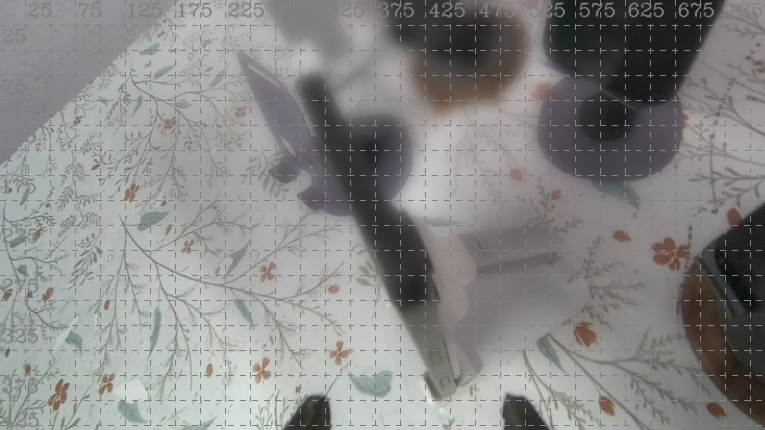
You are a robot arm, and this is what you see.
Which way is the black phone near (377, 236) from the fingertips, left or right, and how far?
Best guess: 0.007 metres left.
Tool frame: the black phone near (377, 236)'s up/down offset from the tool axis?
Around 0.048 metres up, I think.
